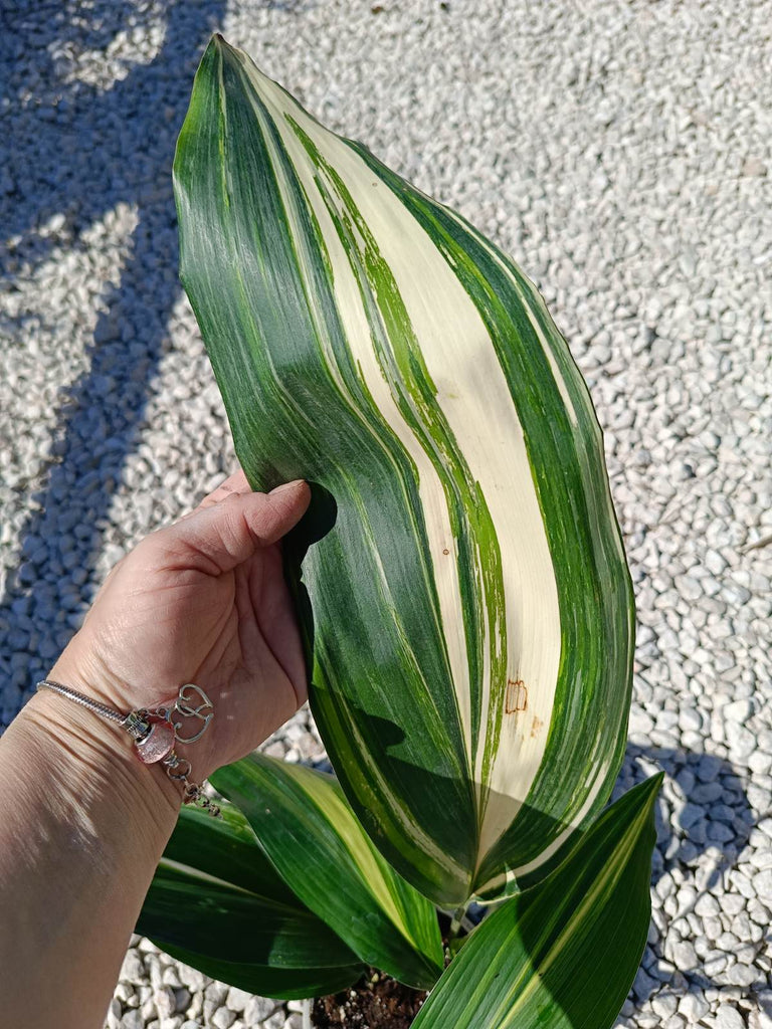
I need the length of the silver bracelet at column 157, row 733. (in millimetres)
It comes to about 83 millimetres.
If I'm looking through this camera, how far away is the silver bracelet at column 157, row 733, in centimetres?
48.5 centimetres.
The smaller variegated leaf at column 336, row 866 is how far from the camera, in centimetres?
55.0 centimetres.
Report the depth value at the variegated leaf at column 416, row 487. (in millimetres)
Close to 448 millimetres.
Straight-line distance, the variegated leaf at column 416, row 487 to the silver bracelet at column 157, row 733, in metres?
About 0.135 metres.
